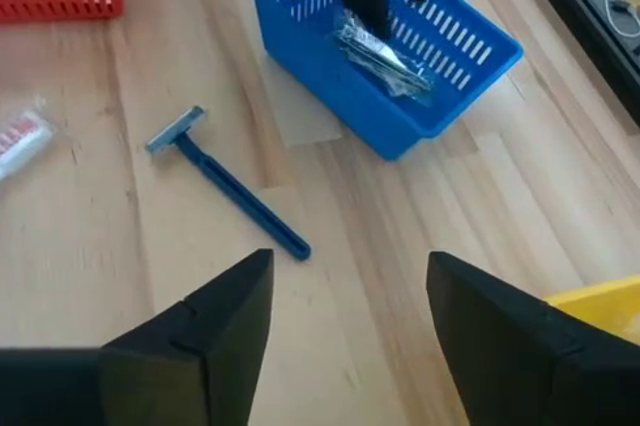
Question: Which side of the blue razor at pixel (226, 180), left or right in the image, would need padding to protect it from a sideways knock against the red-bristled toothbrush at pixel (22, 149)?
Answer: left

Question: If the blue razor at pixel (226, 180) is handed over to where the red-bristled toothbrush at pixel (22, 149) sits, which way does it travel in the image, left or right?
Answer: left

